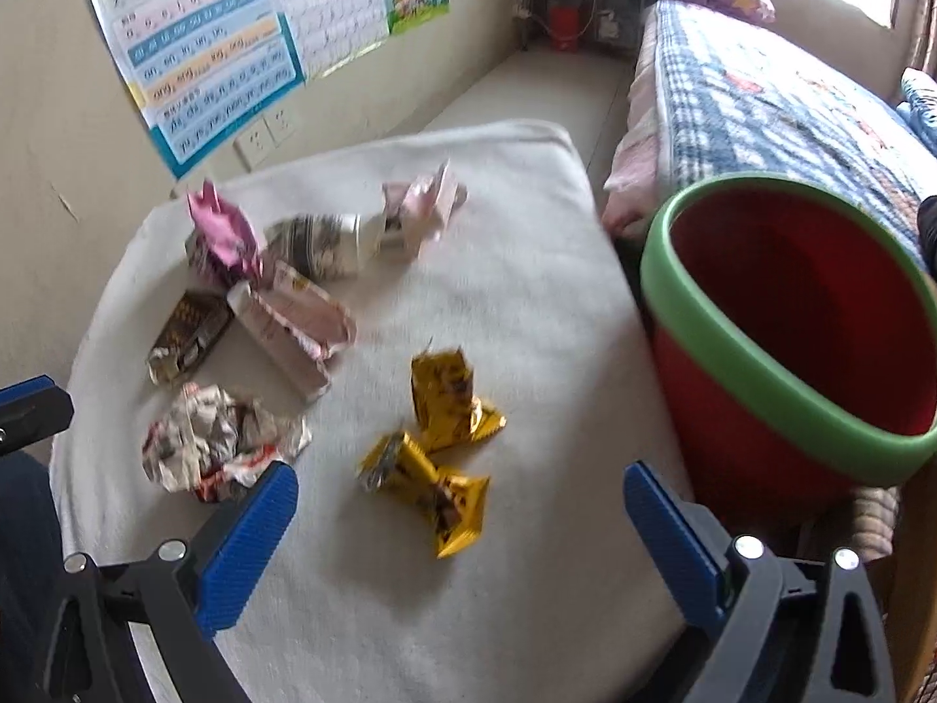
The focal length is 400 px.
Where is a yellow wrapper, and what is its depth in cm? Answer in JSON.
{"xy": [451, 416], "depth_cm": 20.8}
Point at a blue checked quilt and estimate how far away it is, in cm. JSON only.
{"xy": [742, 101], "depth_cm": 37.0}
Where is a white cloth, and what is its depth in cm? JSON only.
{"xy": [371, 650], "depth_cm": 16.6}
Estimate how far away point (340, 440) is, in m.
0.232
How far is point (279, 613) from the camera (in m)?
0.177
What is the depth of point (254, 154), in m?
0.711
